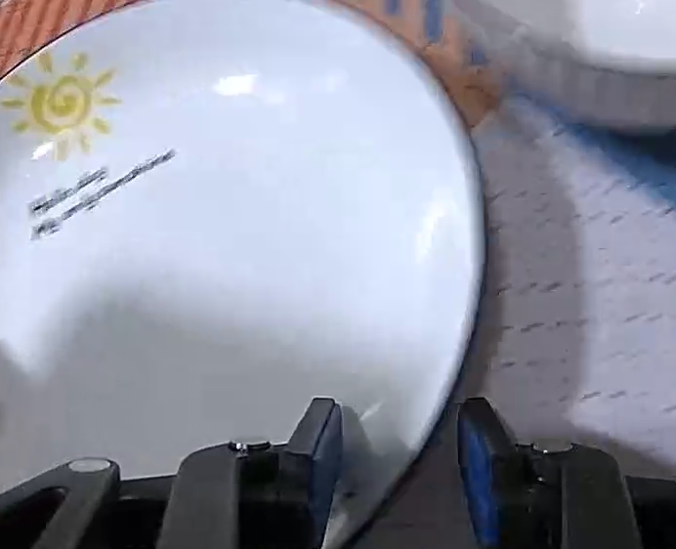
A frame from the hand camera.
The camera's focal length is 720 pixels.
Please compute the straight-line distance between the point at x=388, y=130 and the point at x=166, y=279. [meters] 0.08 meters
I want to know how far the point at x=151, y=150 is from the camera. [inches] 9 inches
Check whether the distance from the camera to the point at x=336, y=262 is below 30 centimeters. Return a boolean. true
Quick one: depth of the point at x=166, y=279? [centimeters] 22 centimeters
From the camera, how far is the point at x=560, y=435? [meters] 0.17 meters
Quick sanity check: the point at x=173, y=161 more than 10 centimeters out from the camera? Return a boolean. true
